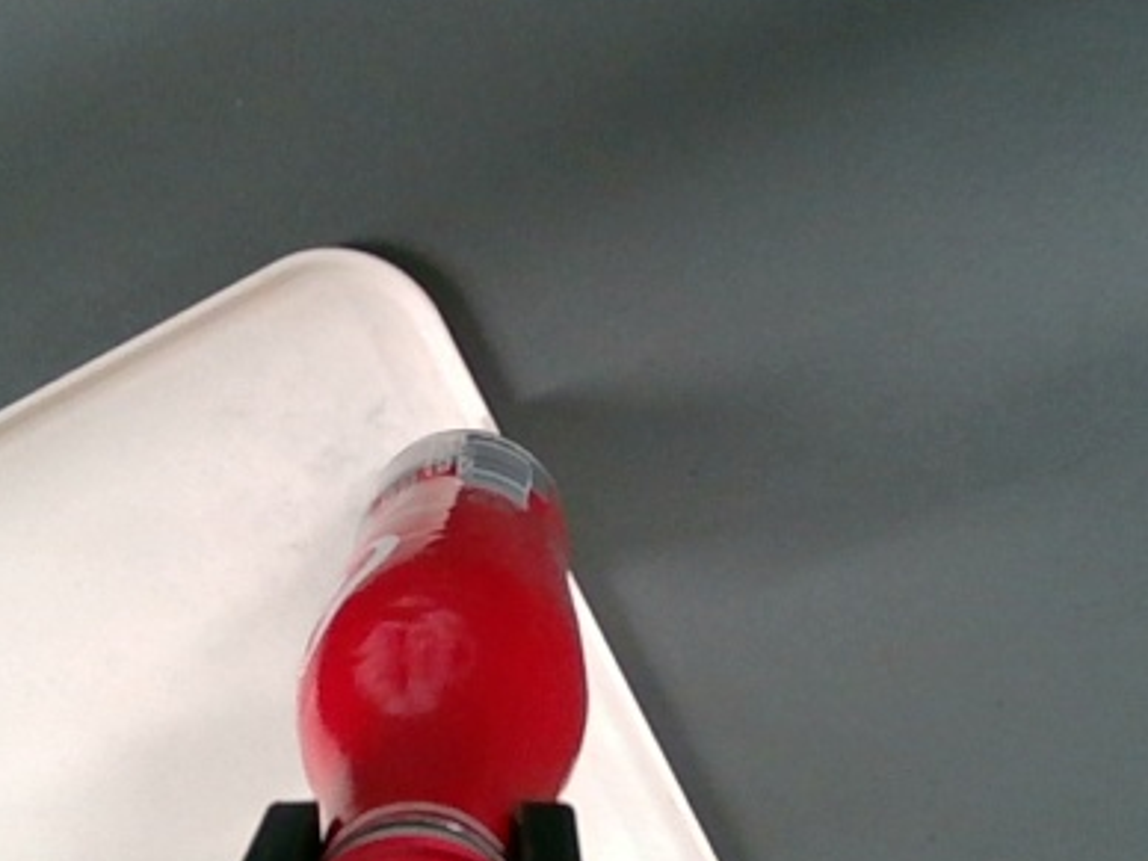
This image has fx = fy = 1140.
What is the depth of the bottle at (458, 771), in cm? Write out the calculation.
True span ≈ 4.1 cm
Edges: (299, 733), (558, 796)
Apparent span = sqrt((558 - 299)^2 + (796 - 733)^2) = 267 px
Distance from the camera = focal length * true span / apparent span = 1140 * 4.1 / 267 = 17.5 cm
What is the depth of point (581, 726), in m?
0.186
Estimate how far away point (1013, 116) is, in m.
0.303
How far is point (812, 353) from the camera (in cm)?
31.8
